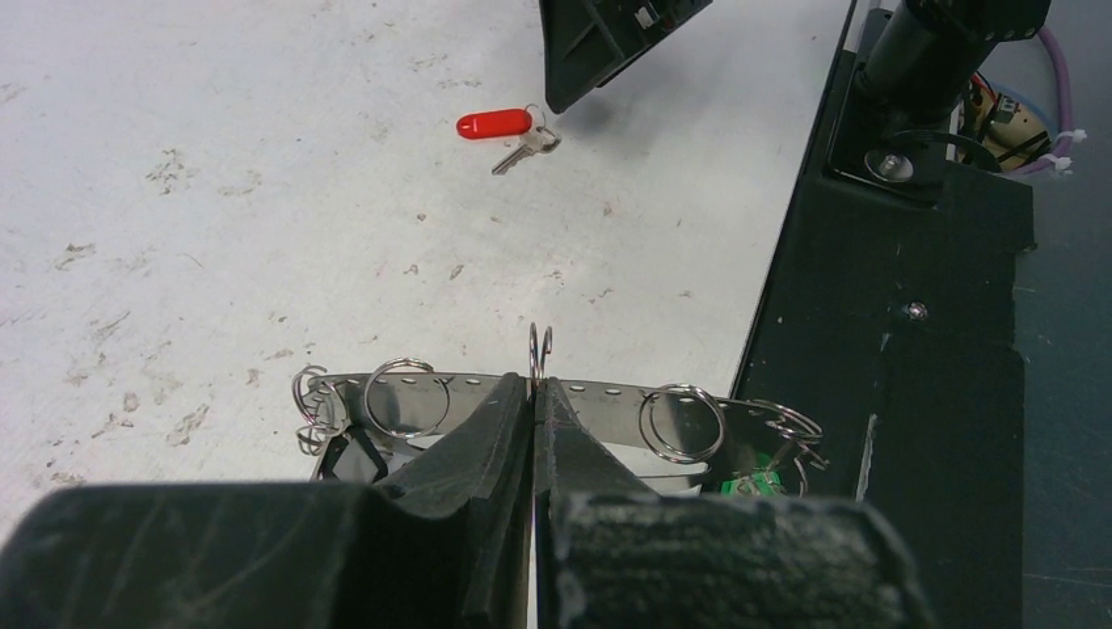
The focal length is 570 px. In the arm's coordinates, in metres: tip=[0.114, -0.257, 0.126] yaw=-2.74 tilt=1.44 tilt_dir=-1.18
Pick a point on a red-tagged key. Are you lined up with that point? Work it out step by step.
Red-tagged key: at (504, 123)
Where the gripper would land if it went straight down: (528, 501)
Error right in the image ≈ -0.023 m
Error up in the image ≈ 0.236 m
Image right, in the arm's axes = (cos(yaw), sin(yaw)) = (cos(-2.74), sin(-2.74)) = (-0.920, -0.391)
Image up, in the arm's axes = (-sin(yaw), cos(yaw)) = (0.391, -0.920)
Move = error right · image right + error up · image up = -0.023 · (-0.920, -0.391) + 0.236 · (0.391, -0.920) = (0.113, -0.208) m
New position = tip + move = (0.114, -0.257) + (0.113, -0.208) = (0.227, -0.465) m
Distance to move = √(0.113² + (-0.208)²) = 0.237 m
Lined up (within 0.02 m)? 0.237 ≥ 0.02, so no
